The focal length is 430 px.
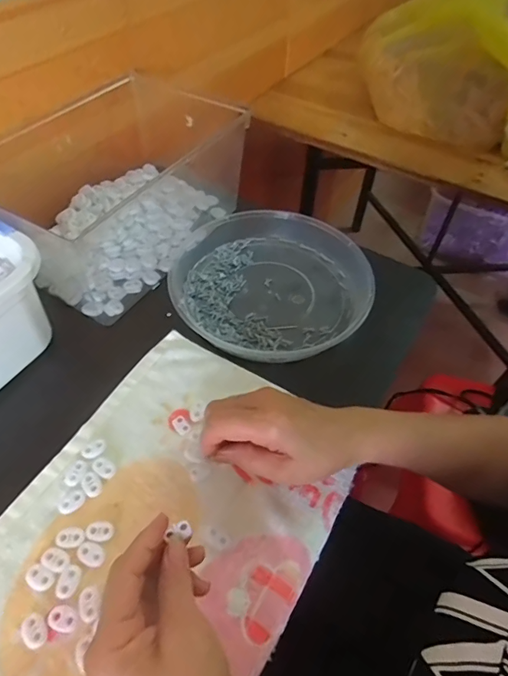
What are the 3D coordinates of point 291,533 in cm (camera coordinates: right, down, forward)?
(3.0, 16.1, 36.0)

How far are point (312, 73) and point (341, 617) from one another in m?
1.093

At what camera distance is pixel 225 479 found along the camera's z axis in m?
0.383

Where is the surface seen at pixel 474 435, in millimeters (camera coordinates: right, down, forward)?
(191, 84, 378)

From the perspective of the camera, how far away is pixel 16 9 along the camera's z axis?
0.440 m

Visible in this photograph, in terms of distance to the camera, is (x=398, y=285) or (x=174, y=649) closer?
(x=174, y=649)

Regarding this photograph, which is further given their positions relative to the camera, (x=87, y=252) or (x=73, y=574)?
(x=87, y=252)

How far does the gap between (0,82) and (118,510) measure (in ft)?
1.543

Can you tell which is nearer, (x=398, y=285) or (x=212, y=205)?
(x=212, y=205)

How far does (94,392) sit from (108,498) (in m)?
0.162

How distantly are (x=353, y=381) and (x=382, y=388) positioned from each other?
0.338ft

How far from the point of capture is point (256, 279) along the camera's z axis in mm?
545

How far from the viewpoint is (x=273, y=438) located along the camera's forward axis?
0.317 metres

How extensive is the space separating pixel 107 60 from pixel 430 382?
72.1 centimetres

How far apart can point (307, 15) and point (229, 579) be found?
4.369ft

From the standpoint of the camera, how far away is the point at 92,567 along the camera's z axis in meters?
0.336

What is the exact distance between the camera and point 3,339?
1.325ft

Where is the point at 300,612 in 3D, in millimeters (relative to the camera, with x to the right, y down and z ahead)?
(49, 291, 468)

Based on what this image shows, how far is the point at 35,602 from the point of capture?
1.060 feet

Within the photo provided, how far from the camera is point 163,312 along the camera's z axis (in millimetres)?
509

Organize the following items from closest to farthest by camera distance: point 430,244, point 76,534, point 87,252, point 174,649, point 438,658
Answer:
point 174,649 → point 438,658 → point 76,534 → point 87,252 → point 430,244

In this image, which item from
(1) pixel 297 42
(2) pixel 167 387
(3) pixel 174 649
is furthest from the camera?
(1) pixel 297 42

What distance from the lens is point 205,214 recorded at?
608 mm
